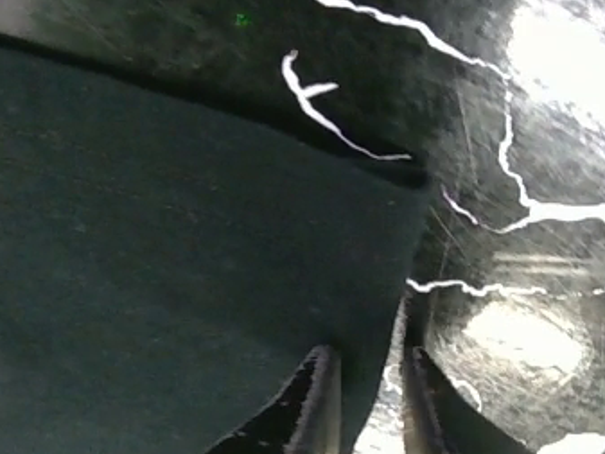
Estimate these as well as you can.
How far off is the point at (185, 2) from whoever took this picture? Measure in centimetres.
about 12.1 centimeters
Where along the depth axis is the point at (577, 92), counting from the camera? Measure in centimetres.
about 11.9 centimeters
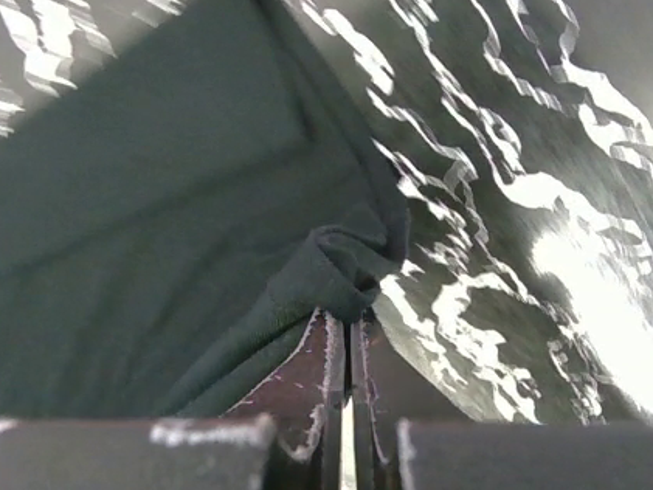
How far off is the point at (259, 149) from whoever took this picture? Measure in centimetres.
about 38.2 centimeters
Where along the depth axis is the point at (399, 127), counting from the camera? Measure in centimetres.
about 35.6 centimeters
